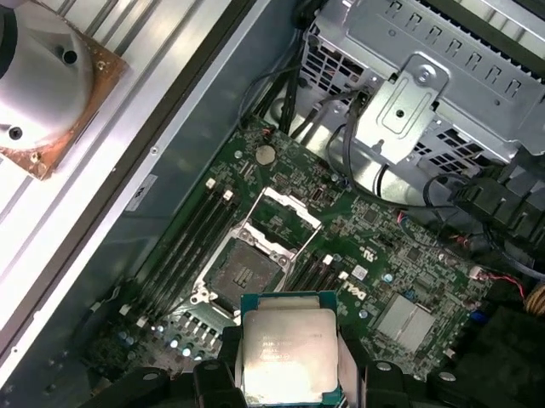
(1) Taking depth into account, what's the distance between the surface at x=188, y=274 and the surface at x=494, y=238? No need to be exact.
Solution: 28 centimetres
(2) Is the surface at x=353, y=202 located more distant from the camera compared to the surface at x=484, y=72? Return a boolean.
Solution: true
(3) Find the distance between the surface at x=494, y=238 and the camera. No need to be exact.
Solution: 28 centimetres
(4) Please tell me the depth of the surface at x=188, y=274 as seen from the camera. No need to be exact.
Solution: 34 centimetres
